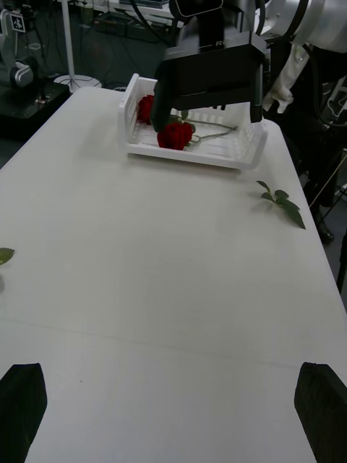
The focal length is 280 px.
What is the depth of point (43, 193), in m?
0.595
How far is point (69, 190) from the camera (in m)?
0.613
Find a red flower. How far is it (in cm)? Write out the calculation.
Location: (175, 135)
Endpoints: (157, 136), (191, 136)
Apparent size = 191 - 157 = 34 px
Real size ≈ 9.1 cm
Distance = focal length * real size / apparent size = 280 * 9.1 / 34 = 74.9 cm
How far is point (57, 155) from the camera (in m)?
0.696
